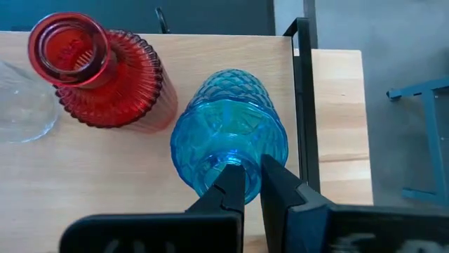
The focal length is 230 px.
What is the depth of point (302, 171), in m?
0.224
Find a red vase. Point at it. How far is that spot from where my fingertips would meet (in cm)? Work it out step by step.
Where the fingertips would meet: at (251, 165), depth ≈ 10.9 cm
Red vase: at (100, 64), depth ≈ 9.1 cm
Ahead = object depth − fingertip depth = 9.1 − 10.9 = -1.8 cm
Right of the fingertips ≈ -6.2 cm
Down from the fingertips ≈ -4.3 cm
Total distance = √(ahead² + right² + down²) = √((-1.8)² + (-6.2)² + (-4.3)²) = 7.8 cm
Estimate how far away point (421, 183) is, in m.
1.297
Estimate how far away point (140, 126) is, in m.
0.148
